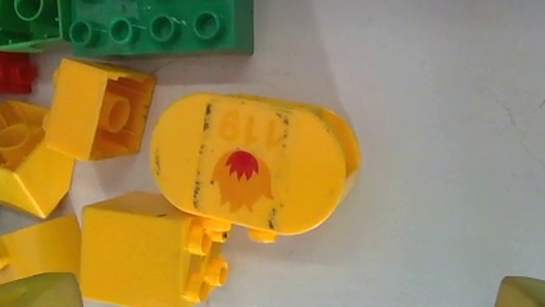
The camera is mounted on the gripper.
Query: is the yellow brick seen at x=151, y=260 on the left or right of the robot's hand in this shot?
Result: Left.
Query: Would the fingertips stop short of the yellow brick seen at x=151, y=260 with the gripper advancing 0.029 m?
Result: Yes.
